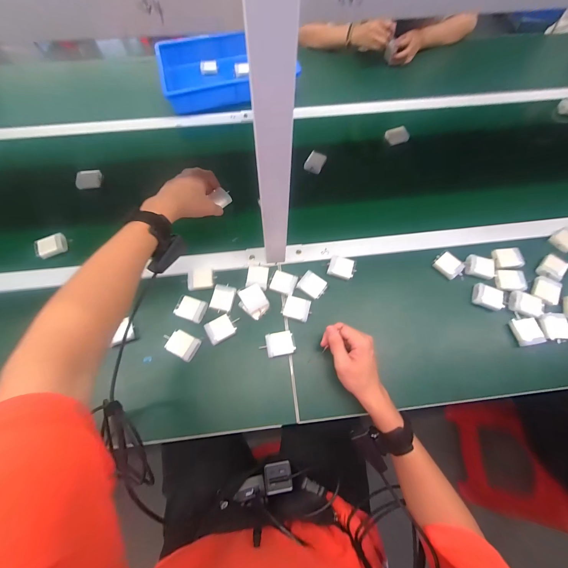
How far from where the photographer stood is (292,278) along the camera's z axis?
519 millimetres

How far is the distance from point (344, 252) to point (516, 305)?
33.9 centimetres

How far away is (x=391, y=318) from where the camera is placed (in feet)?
1.68

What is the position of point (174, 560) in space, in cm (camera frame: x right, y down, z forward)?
(-13.0, 32.8, 31.1)

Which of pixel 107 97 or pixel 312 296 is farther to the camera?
pixel 107 97

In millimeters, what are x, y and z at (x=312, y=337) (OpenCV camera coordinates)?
(54, 100, 492)

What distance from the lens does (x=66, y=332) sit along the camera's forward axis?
266 millimetres

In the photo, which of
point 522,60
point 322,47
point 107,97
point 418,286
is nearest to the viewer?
point 418,286

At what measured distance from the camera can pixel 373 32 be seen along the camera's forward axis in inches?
29.15

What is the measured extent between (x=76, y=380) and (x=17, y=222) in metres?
1.15

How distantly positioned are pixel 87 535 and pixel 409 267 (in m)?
0.56

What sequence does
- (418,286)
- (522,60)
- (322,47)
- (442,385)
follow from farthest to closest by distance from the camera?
1. (522,60)
2. (322,47)
3. (418,286)
4. (442,385)

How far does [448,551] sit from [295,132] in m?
1.22

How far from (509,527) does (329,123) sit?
2.27 m

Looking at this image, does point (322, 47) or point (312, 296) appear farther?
point (322, 47)

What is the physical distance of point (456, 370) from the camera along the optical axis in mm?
473

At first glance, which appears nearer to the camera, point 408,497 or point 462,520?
point 462,520

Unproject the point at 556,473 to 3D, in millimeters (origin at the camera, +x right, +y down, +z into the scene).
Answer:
(661, 458, 634)

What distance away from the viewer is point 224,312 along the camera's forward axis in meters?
0.50

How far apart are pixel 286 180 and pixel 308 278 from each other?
0.22m

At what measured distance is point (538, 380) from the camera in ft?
1.54

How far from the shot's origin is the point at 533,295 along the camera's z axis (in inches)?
19.98

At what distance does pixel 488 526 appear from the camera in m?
1.48
